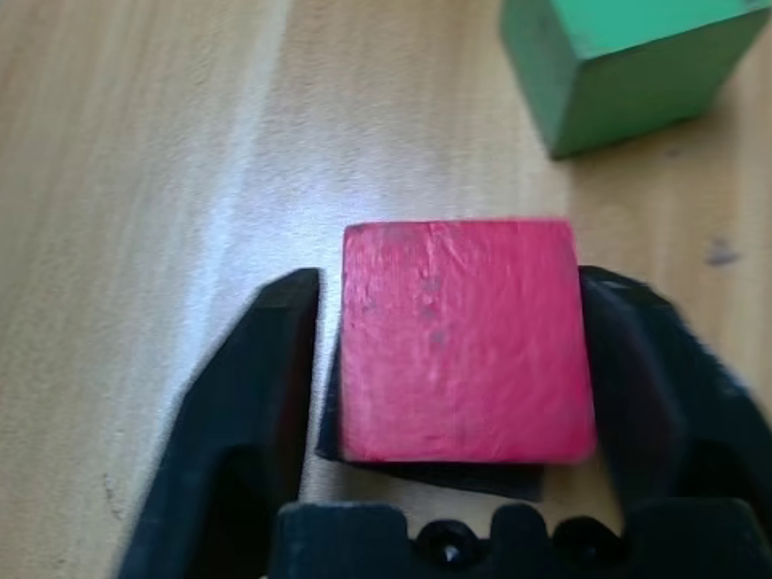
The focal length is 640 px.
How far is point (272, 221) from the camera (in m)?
0.15
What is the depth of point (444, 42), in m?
0.16
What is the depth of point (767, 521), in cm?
6.9
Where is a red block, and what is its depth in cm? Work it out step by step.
Position in the image: (465, 369)
Opposite edges: (341, 340), (584, 340)
Size in the image = 584 - 341 = 243 px
True size ~ 4.1 cm
Distance from the camera = focal length * true size / size in the image = 640 * 4.1 / 243 = 10.8 cm
